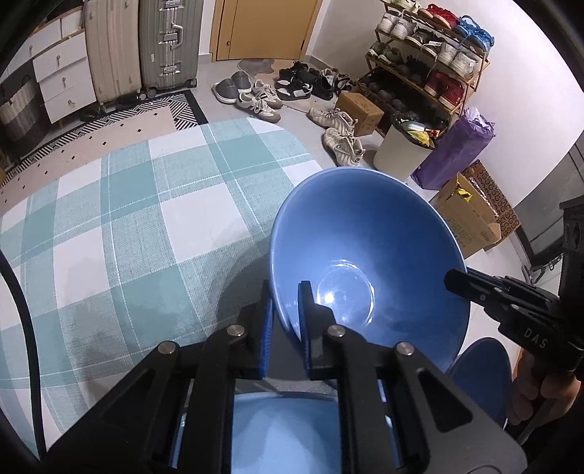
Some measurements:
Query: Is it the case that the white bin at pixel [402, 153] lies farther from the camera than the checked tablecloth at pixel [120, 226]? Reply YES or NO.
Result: YES
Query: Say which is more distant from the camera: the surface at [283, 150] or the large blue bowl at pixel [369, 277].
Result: The surface at [283, 150], I'd say.
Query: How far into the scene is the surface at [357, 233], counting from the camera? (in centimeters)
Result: I'd say 20.9 cm.
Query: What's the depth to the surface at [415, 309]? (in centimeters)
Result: That's 17.8 cm.
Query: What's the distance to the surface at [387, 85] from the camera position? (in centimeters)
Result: 137.6 cm.
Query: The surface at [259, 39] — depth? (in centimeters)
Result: Close to 167.7 cm.
